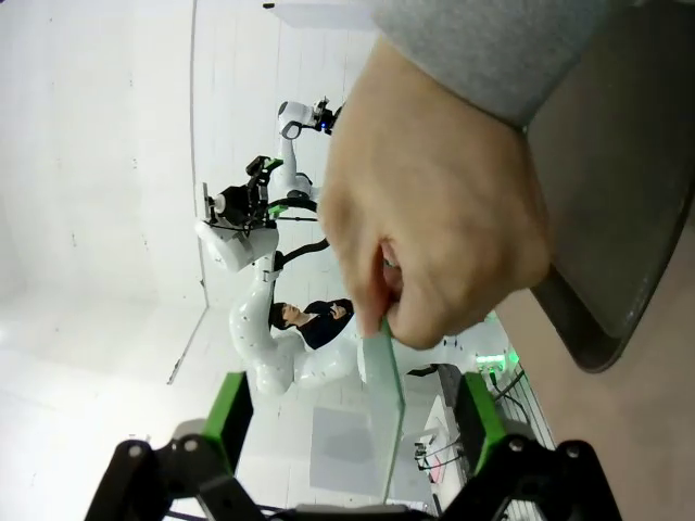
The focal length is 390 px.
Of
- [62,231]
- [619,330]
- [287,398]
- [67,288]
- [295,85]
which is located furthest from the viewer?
[67,288]

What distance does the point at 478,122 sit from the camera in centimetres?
11.8

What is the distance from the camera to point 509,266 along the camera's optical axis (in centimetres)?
13.0

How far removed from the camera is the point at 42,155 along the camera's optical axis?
2854 mm

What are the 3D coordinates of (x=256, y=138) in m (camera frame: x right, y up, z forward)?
(-0.707, 1.034, 2.894)

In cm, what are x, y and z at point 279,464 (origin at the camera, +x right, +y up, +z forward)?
(-47.4, -137.4, 249.1)

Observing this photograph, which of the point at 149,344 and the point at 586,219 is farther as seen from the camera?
the point at 149,344

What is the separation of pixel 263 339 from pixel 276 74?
233.7cm

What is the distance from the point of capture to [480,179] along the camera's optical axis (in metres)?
0.120

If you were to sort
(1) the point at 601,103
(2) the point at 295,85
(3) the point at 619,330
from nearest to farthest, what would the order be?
1. (3) the point at 619,330
2. (1) the point at 601,103
3. (2) the point at 295,85

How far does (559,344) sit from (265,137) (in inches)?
110.49

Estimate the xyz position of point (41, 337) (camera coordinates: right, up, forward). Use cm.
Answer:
(-302.7, -66.9, 297.9)

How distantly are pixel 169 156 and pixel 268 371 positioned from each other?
2.608 m

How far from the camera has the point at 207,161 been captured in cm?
297.1

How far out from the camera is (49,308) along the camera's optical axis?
3317 mm

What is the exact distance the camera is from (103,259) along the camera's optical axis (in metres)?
3.437

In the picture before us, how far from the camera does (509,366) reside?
89.1 cm

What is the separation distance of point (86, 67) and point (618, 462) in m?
3.887

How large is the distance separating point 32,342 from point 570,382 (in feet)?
13.829

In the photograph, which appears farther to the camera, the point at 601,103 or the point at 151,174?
the point at 151,174

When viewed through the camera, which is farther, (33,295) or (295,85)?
(33,295)

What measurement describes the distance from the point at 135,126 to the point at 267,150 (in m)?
1.198

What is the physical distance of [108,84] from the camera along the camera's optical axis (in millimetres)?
2590
